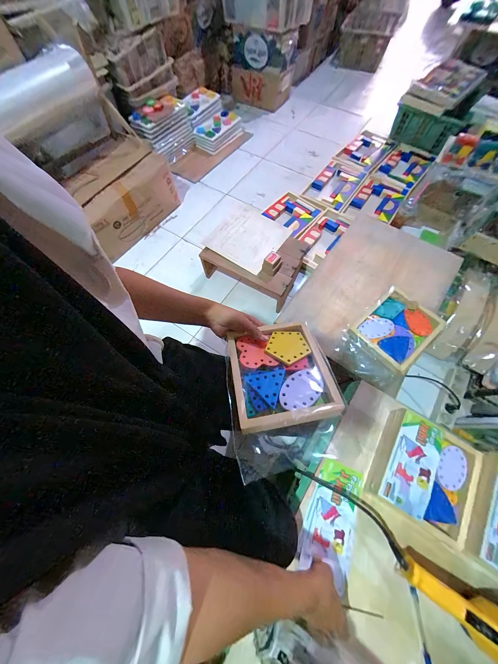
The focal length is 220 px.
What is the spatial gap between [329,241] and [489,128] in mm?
800

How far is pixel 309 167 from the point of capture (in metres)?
1.462

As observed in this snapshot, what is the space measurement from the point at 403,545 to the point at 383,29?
2652mm

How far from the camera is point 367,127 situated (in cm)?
148.1

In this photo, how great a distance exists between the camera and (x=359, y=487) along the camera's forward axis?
480mm

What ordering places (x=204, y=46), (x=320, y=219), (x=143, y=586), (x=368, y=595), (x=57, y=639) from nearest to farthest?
(x=57, y=639), (x=143, y=586), (x=368, y=595), (x=320, y=219), (x=204, y=46)

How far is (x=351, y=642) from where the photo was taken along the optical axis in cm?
39.5

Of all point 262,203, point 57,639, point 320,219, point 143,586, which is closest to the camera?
point 57,639

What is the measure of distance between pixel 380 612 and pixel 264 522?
0.265 m

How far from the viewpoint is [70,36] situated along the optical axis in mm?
844

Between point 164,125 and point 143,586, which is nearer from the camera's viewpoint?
point 143,586

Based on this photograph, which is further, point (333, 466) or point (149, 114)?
point (149, 114)

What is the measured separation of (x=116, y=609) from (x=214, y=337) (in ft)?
2.613

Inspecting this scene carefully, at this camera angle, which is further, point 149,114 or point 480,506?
point 149,114

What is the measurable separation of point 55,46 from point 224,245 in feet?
3.111

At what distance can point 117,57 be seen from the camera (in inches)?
42.05

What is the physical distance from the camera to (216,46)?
1.708m

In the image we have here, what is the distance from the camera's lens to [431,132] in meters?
1.303

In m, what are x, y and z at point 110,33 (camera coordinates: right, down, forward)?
(-0.654, -1.408, 1.058)

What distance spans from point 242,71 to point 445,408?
245.1 centimetres

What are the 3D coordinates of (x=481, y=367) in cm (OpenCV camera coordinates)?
(86.1, 13.2, 83.0)

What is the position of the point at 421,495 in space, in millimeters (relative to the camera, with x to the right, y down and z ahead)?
(323, 307, 420)

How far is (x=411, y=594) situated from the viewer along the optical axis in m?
0.408
